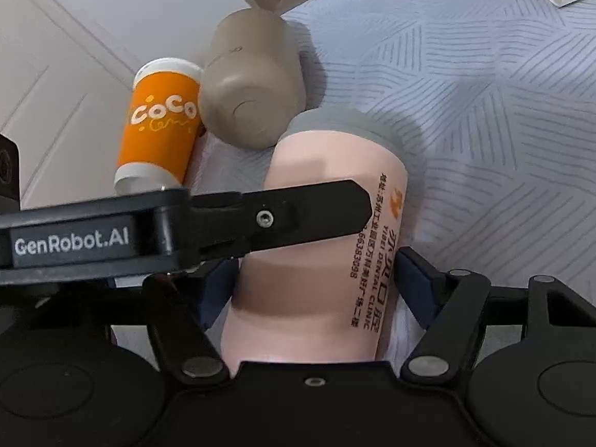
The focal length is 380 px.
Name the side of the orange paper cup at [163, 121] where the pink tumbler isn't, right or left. left
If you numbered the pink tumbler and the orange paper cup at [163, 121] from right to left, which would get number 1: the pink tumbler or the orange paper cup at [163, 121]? the pink tumbler
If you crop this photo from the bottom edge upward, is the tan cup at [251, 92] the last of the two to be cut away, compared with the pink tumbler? yes
